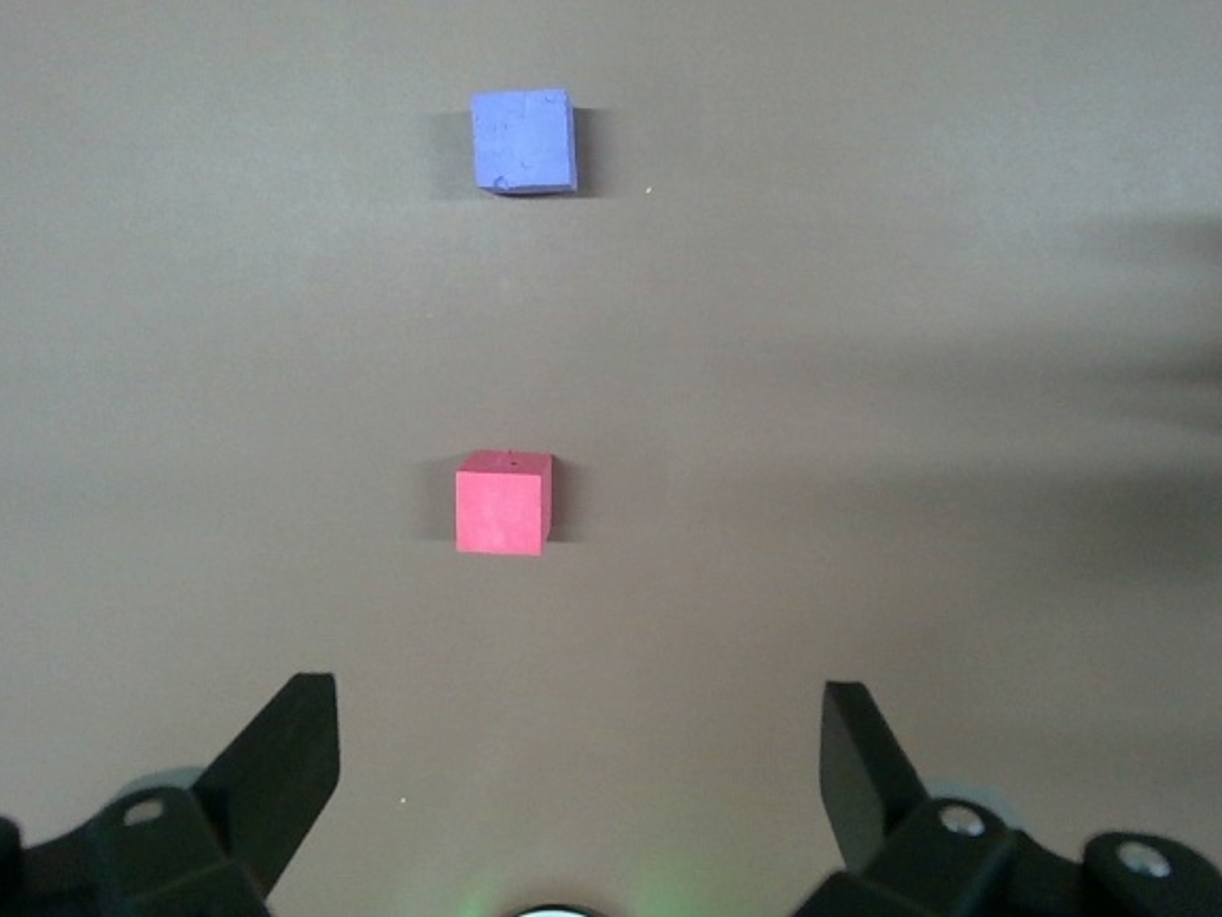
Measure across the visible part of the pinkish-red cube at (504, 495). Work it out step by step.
Physical span ≈ 7.7 cm
Edges: (504, 451), (504, 555)
Apparent span = 555 - 451 = 104 px
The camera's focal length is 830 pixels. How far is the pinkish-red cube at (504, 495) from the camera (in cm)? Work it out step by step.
Depth = focal length × physical span / apparent span = 830 × 7.7 / 104 = 61.5 cm
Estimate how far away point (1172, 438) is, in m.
0.614
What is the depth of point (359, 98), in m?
0.577
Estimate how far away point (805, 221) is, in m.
0.589
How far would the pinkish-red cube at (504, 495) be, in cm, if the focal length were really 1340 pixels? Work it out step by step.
Depth = focal length × physical span / apparent span = 1340 × 7.7 / 104 = 99.2 cm
